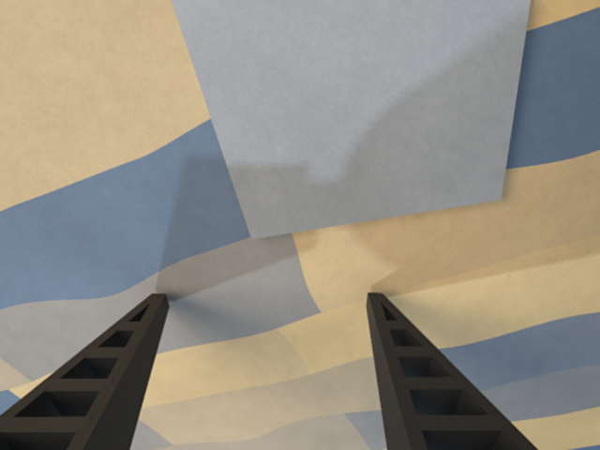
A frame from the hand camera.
- In terms of depth, which comes first from the camera: point (281, 400) or the tile at (357, 103)?
= tile at (357, 103)
- In terms of depth, which comes first from the camera: point (353, 432) or point (536, 192)?
= point (536, 192)
- In terms of depth, which comes first from the camera: point (344, 443) or point (273, 276)?
= point (273, 276)
- Please report the distance between the lens and point (583, 403). (Unit: inches)
= 6.5
- Can you tell if point (535, 386) is more than 4 inches away from the camera? Write 1 for yes and 0 for no.
= 1
